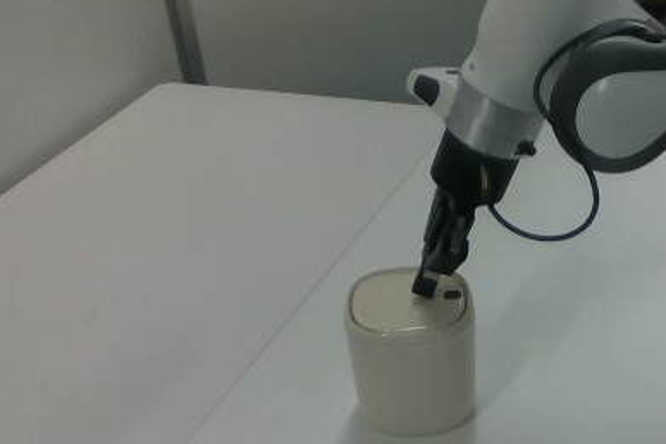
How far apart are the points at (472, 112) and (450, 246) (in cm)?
12.4
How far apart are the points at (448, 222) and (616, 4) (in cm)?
24.0
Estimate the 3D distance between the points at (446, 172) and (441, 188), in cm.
1.6
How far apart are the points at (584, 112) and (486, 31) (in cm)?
13.8
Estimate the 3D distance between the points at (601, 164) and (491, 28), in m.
0.15
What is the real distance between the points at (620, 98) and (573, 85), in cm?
3.9
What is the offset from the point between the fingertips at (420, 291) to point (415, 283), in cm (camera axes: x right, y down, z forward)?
-0.5, -0.8, -1.4
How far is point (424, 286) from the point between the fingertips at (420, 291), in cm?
2.1
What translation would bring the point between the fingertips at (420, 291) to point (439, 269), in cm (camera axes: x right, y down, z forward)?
1.9, -1.9, -5.2
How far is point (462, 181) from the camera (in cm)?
94.6
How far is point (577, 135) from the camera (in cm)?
81.3
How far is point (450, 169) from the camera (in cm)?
94.8
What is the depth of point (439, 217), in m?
0.99
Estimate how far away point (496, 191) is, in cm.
95.9
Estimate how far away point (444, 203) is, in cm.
100.3
